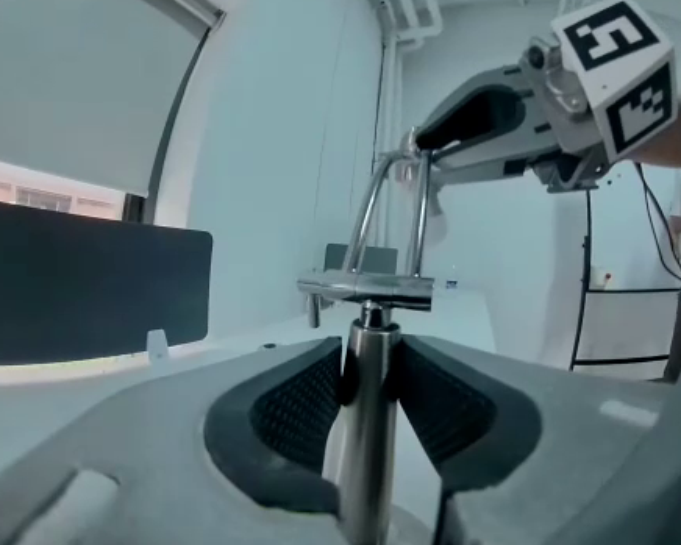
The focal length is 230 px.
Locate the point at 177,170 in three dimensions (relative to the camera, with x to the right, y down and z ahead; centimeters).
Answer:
(-44.4, -24.7, 53.7)

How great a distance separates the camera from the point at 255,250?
2.313ft

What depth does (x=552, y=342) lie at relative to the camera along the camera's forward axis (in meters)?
1.207

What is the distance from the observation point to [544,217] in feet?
3.828

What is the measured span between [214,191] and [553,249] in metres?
1.800

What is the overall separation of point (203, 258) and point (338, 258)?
501 millimetres

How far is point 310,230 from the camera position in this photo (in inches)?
36.25

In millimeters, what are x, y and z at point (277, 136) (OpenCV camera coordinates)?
(-223, -440, 695)

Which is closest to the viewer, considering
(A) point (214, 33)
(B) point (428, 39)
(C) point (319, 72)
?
(A) point (214, 33)

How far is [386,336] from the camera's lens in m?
0.104

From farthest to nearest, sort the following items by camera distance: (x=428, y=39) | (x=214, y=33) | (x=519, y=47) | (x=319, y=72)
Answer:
1. (x=428, y=39)
2. (x=519, y=47)
3. (x=319, y=72)
4. (x=214, y=33)

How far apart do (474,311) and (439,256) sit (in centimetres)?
66.9

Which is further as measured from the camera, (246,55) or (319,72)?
(319,72)

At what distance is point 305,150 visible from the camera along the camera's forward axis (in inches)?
32.46

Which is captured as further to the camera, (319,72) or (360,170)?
(360,170)

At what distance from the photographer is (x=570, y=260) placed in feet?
3.650

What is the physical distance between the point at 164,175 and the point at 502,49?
94.24 inches

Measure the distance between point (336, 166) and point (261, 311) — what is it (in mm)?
704

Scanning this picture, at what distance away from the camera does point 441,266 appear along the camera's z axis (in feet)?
4.902

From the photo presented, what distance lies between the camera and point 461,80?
127.6cm

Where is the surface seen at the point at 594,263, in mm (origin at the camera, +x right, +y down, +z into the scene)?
(1451, 27, 920)

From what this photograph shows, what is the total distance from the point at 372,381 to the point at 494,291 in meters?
1.589

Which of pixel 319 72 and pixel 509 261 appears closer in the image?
pixel 319 72
